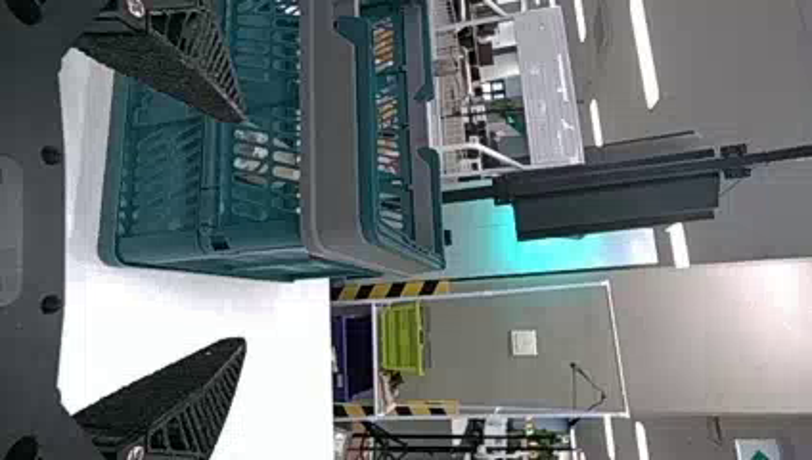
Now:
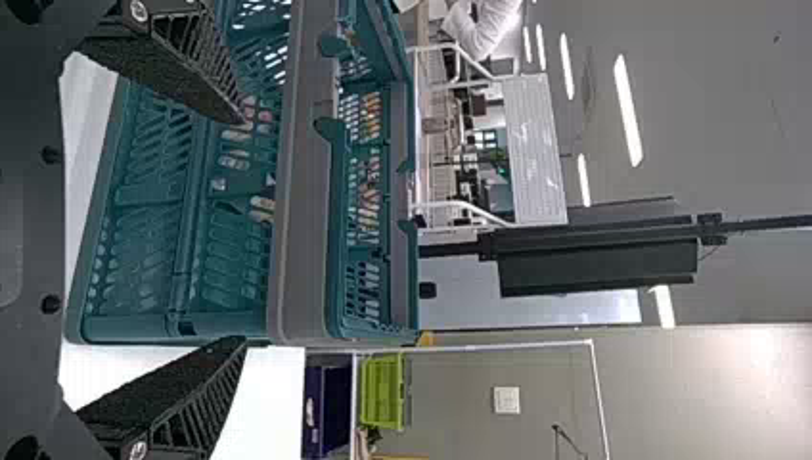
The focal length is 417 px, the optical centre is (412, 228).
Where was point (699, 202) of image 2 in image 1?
[719, 140]
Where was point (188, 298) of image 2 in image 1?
[218, 213]
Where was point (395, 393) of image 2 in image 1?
[415, 339]
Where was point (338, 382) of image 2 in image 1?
[359, 330]
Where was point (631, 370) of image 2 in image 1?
[647, 310]
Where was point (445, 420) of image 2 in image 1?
[464, 364]
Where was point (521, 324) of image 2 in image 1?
[537, 269]
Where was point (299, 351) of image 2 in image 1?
[324, 290]
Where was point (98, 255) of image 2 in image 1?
[123, 179]
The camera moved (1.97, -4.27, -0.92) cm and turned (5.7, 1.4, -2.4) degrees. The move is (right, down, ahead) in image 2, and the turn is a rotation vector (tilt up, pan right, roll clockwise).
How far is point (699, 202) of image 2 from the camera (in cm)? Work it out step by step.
Match in image 1: (719, 140)
Lens distortion: small
Corrected for the turn = (719, 140) rotated by (-5.7, -1.4, 2.4) degrees = (702, 196)
Shift in y = 196 − 202 = -6 px, too small to triangulate
Estimated depth ≈ 309.5 cm
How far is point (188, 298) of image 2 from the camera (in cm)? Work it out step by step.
Match in image 1: (218, 213)
Lens distortion: small
Corrected for the turn = (218, 213) rotated by (-5.7, -1.4, 2.4) degrees = (205, 246)
Shift in y = 246 − 298 = -52 px
Pixels from centre = 246 − 228 = 18 px
Depth = (focal length × move down − pixels from centre × move ahead) ÷ shift = (417 × (-4.27) − 18 × (-0.92)) ÷ (-52) = (-1780.59 − (-16.56)) ÷ (-52) = -1764.03 ÷ (-52) = 33.9 cm
